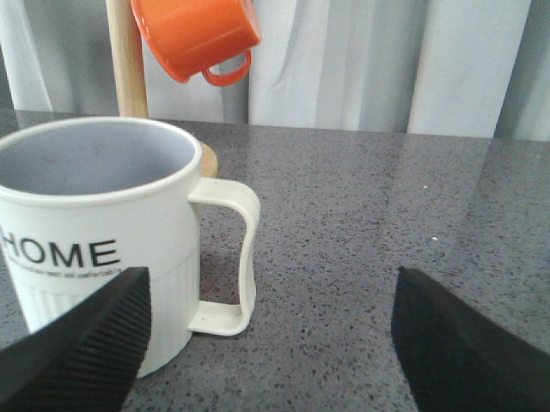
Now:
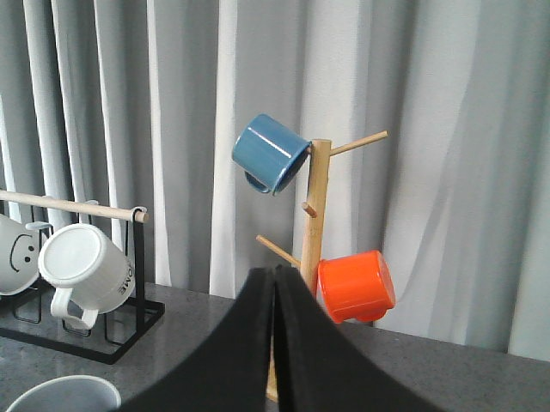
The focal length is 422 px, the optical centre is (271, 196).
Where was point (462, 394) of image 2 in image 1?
[357, 172]
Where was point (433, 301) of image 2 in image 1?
[320, 74]
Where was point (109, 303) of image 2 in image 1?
out of view
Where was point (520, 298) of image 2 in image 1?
[424, 58]
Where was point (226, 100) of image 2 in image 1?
out of view
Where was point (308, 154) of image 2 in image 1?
out of view
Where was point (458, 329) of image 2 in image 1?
[351, 110]
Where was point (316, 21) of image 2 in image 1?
out of view
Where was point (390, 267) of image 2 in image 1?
[263, 32]
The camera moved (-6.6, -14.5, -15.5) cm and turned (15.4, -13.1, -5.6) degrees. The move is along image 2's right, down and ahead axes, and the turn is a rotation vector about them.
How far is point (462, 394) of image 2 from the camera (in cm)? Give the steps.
Match in image 1: (357, 172)
Lens distortion: small
With the camera's turn undone = (357, 172) rotated by (-15.4, 13.1, 5.6) degrees = (465, 305)
Shift in y = 305 - 394 = -89 px
Pixels from centre = 305 - 196 = 109 px
Depth = (focal length * move down - pixels from centre * move ahead) / shift = (422 * (-14.5) - 109 * (-15.5)) / (-89) = (-6119 - (-1689.5)) / (-89) = -4429.5 / (-89) = 49.8 cm
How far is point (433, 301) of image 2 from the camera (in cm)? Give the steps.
Match in image 1: (320, 74)
Lens distortion: small
With the camera's turn undone = (320, 74) rotated by (-15.4, 13.1, 5.6) degrees = (425, 198)
Shift in y = 198 - 301 = -103 px
Pixels from centre = 198 - 196 = 2 px
Depth = (focal length * move down - pixels from centre * move ahead) / shift = (422 * (-14.5) - 2 * (-15.5)) / (-103) = (-6119 - (-31)) / (-103) = -6088 / (-103) = 59.1 cm
